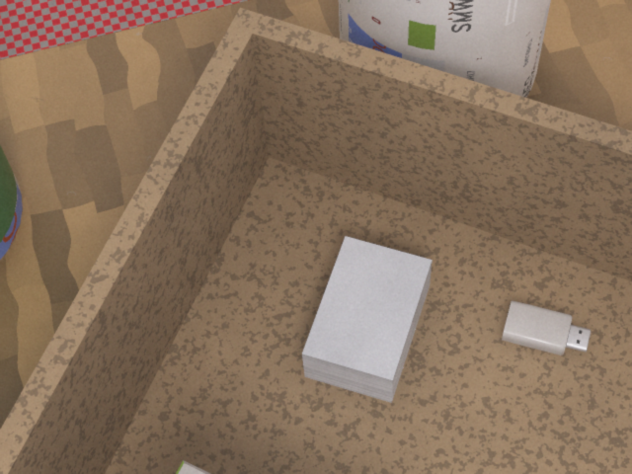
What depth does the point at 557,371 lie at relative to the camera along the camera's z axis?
0.41 metres

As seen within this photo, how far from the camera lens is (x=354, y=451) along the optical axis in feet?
1.31

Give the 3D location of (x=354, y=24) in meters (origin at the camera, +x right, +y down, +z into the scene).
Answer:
(0.013, -0.072, 0.426)

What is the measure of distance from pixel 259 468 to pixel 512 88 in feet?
0.52

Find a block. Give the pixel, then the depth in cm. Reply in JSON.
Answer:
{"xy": [367, 319], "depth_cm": 40.2}

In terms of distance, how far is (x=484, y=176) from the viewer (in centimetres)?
40.8

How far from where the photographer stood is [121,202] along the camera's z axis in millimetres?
453

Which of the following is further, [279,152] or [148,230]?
[279,152]

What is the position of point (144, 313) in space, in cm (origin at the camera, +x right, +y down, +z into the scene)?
(-5.3, 2.3, 38.5)

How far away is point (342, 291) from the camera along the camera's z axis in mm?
407

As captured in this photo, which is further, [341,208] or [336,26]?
[336,26]

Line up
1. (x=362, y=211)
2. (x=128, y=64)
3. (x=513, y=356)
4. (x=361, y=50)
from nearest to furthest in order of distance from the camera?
1. (x=361, y=50)
2. (x=513, y=356)
3. (x=362, y=211)
4. (x=128, y=64)

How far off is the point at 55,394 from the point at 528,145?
0.16 meters

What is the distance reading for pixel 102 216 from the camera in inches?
17.74

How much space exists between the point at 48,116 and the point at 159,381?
0.395 ft

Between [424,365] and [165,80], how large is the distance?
0.15 m

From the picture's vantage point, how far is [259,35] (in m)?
0.39

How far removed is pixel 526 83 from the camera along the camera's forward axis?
0.45 metres
